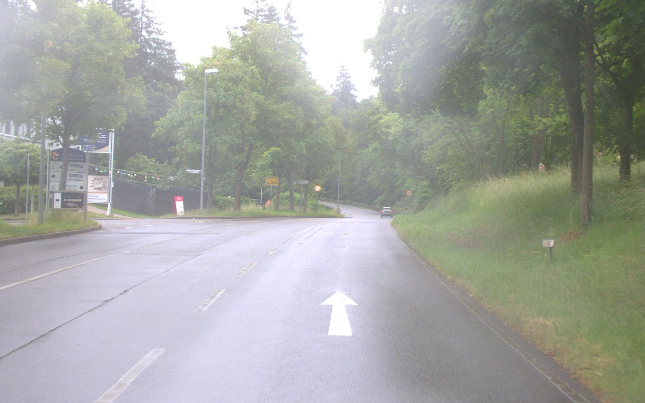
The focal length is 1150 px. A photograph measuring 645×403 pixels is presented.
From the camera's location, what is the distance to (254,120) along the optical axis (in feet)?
236

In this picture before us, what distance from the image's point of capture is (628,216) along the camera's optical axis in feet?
76.9

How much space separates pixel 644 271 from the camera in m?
17.4

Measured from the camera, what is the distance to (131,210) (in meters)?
69.7

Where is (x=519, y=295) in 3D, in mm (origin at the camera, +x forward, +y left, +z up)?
(15874, -2747, -1344)

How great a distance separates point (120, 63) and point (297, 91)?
38079mm

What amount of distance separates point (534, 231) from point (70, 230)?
44.9 feet

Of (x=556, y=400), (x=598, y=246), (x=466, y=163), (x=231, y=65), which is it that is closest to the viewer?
(x=556, y=400)

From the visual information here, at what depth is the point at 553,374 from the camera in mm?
9552

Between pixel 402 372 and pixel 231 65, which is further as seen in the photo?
pixel 231 65

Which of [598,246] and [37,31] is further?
[37,31]

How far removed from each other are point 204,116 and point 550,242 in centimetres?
4476

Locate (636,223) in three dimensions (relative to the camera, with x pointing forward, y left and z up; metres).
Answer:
(22.52, -6.19, -0.51)

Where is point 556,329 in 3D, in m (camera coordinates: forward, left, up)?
(12.47, -2.56, -1.42)

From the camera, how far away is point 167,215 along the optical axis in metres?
74.7

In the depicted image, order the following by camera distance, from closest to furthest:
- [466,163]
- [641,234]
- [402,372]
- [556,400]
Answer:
[556,400], [402,372], [641,234], [466,163]

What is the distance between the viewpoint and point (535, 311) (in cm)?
1366

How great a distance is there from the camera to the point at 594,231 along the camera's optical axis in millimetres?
24434

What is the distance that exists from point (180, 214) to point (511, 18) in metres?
43.4

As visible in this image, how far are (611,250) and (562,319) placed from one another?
26.7 ft

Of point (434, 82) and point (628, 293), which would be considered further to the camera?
point (434, 82)

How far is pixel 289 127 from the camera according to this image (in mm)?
77166

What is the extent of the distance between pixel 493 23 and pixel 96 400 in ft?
56.8
